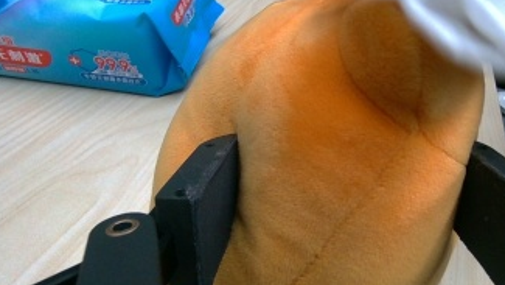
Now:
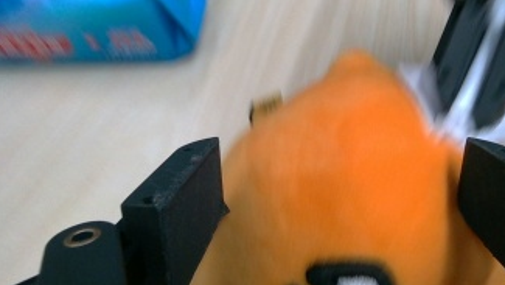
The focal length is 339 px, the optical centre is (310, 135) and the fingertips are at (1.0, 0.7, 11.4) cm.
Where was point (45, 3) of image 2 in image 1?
[33, 12]
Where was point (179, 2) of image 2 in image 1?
[179, 38]
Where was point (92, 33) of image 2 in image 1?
[77, 51]
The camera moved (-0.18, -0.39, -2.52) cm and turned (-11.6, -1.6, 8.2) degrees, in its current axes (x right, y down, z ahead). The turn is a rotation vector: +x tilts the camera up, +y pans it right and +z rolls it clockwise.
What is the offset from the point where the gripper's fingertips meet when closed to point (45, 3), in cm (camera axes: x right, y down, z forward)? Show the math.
Match in image 1: (33, 12)
Lens distortion: small
Without the rotation = (33, 12) rotated by (11.6, 1.6, -8.2) degrees = (5, -24)
Shift in x = 5 - 45 = -40 px
Pixels from centre = 5 - 310 = -305 px
Depth = (focal length * move right - pixels from centre * move ahead) / shift = (339 * (-0.18) - (-305) * (-2.52)) / (-40) = (-61.02 - 768.6) / (-40) = -829.62 / (-40) = 20.7 cm
Right of the camera: about -16.4 cm
Down from the camera: about -8.2 cm
Offset = (right, down, depth) - fingertips = (-16.4, -8.2, 20.7) - (1.0, 0.7, 11.4) = (-17.4, -8.9, 9.3) cm
Is that point where the fingertips would close? no
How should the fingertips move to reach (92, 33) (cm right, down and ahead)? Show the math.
Match in image 1: (77, 51)
Lens distortion: small
Without the rotation = (77, 51) rotated by (11.6, 1.6, -8.2) degrees = (62, 12)
Shift in x = 62 - 92 = -30 px
Pixels from centre = 62 - 310 = -248 px
Depth = (focal length * move right - pixels from centre * move ahead) / shift = (339 * (-0.18) - (-248) * (-2.52)) / (-30) = (-61.02 - 624.96) / (-30) = -685.98 / (-30) = 22.9 cm
Right of the camera: about -14.9 cm
Down from the camera: about -7.0 cm
Offset = (right, down, depth) - fingertips = (-14.9, -7.0, 22.9) - (1.0, 0.7, 11.4) = (-15.9, -7.7, 11.5) cm
Is that point where the fingertips would close? no
